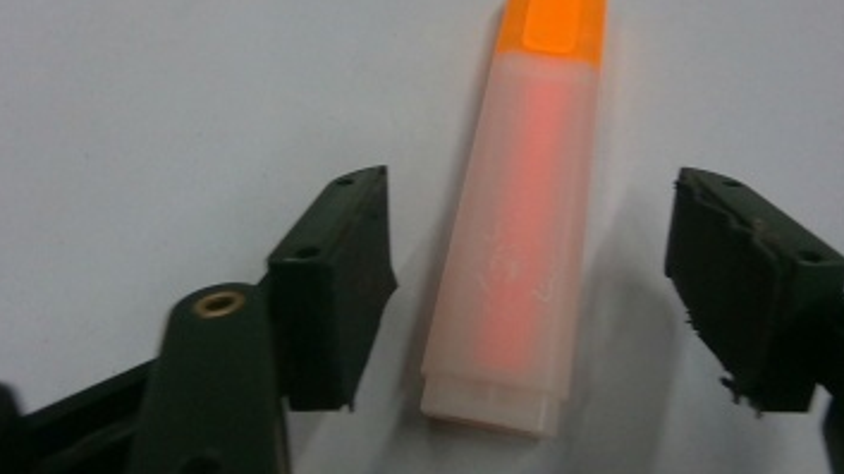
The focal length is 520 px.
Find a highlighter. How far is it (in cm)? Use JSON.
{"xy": [505, 312], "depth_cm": 9.1}
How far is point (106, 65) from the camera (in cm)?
14.2
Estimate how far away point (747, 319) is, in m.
0.072
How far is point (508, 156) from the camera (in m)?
0.106
